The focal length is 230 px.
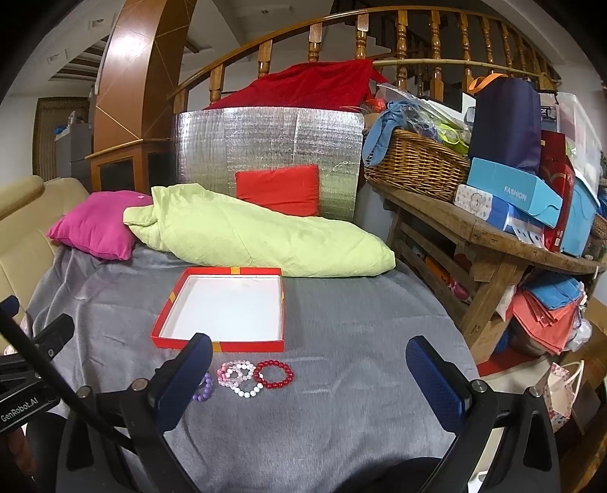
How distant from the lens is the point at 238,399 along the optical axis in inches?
12.41

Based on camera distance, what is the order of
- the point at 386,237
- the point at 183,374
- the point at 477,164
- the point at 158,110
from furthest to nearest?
the point at 386,237 → the point at 158,110 → the point at 477,164 → the point at 183,374

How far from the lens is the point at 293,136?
3.350 ft

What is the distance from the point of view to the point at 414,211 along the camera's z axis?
2.340 ft

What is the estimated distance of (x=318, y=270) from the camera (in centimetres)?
63.7

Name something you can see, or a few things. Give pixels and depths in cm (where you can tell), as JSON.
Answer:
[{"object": "wicker basket", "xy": [415, 167], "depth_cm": 69.6}, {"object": "wooden bench", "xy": [489, 242], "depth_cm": 41.7}, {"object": "red bead bracelet", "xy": [273, 374]}]

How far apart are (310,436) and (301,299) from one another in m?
0.33

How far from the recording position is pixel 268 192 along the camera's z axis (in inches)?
42.29

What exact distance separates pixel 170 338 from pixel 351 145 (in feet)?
3.57

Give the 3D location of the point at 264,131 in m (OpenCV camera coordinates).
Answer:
(-0.214, -0.673, 0.998)

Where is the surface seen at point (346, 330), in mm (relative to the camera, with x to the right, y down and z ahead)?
(83, 134, 480)

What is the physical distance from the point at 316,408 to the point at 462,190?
2.567 feet

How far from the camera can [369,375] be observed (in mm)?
373

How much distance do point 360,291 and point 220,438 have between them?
487 mm

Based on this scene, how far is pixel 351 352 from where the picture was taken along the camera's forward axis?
0.42 m

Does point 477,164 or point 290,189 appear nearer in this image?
point 477,164

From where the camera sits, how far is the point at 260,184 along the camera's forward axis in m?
1.07

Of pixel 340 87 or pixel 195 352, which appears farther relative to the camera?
pixel 340 87
